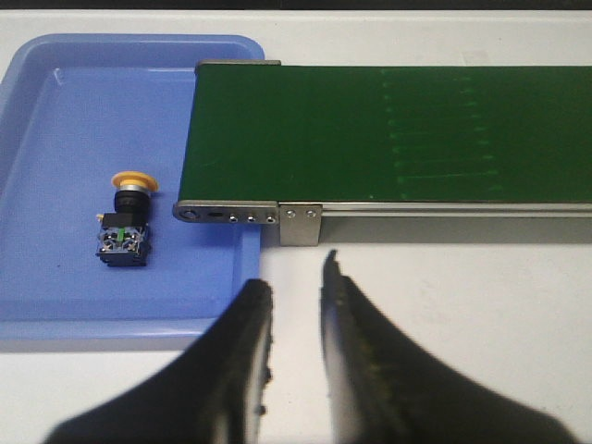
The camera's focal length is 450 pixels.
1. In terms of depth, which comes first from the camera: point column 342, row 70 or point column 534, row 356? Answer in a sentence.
Checking point column 342, row 70 against point column 534, row 356, the one with less depth is point column 534, row 356.
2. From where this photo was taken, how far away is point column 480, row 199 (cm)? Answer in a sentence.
The estimated depth of point column 480, row 199 from the camera is 34.7 cm.
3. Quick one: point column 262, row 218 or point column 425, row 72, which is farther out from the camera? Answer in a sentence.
Of point column 425, row 72 and point column 262, row 218, the more remote from the camera is point column 425, row 72.
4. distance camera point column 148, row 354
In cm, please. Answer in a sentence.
The range from the camera to point column 148, row 354 is 34.7 cm.
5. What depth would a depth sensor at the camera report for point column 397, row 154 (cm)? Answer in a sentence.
The camera's distance to point column 397, row 154 comes out to 36.9 cm.
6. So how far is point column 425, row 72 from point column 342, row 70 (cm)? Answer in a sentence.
The distance of point column 425, row 72 from point column 342, row 70 is about 7.6 cm.
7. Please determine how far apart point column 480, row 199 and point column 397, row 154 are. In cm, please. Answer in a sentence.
The estimated distance from point column 397, row 154 to point column 480, row 199 is 7.2 cm.
